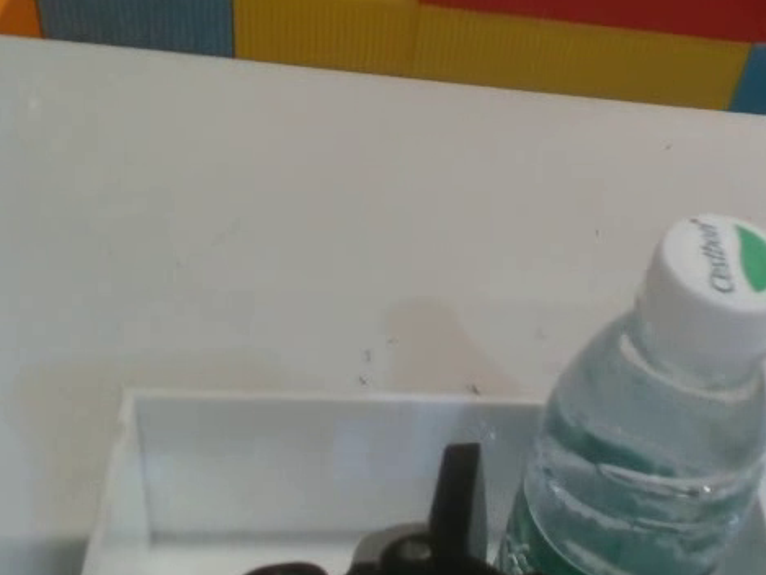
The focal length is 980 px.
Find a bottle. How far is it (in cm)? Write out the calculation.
Location: (663, 445)
Edge pixels: (564, 371), (764, 456)
Apparent span = sqrt((764 - 564)^2 + (456 - 371)^2) = 217 px
Actual span ≈ 5.4 cm
Distance from the camera = focal length * actual span / apparent span = 980 * 5.4 / 217 = 24.4 cm
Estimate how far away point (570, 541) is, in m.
0.255
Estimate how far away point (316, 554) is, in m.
0.350
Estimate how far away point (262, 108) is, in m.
0.531
